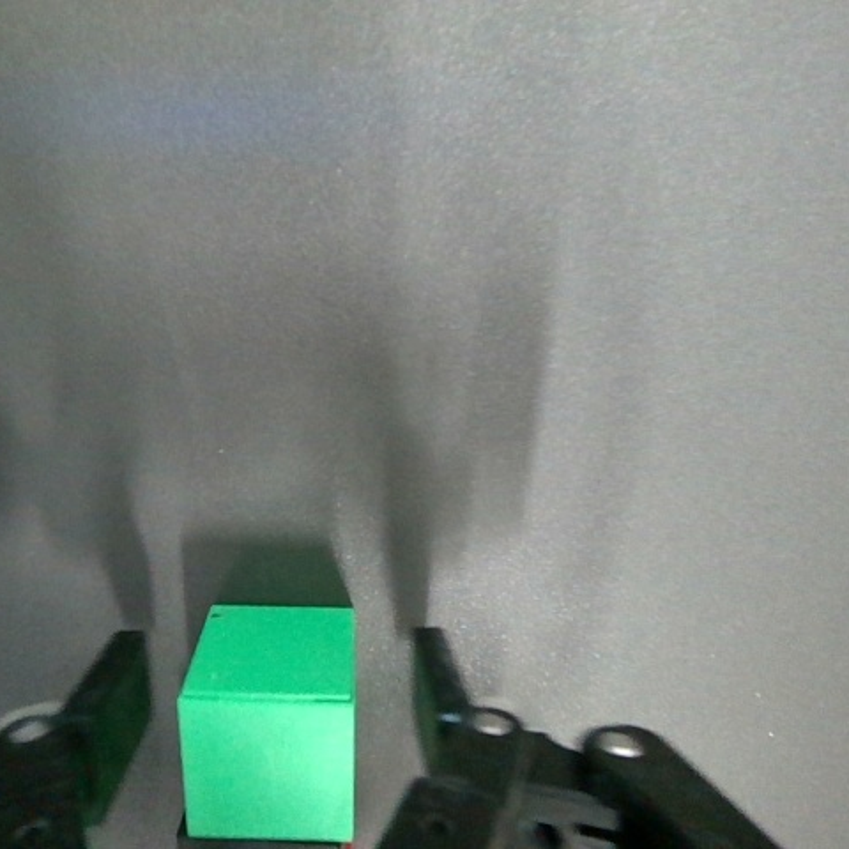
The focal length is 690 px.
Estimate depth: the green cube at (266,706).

Its depth is about 13.1 centimeters.

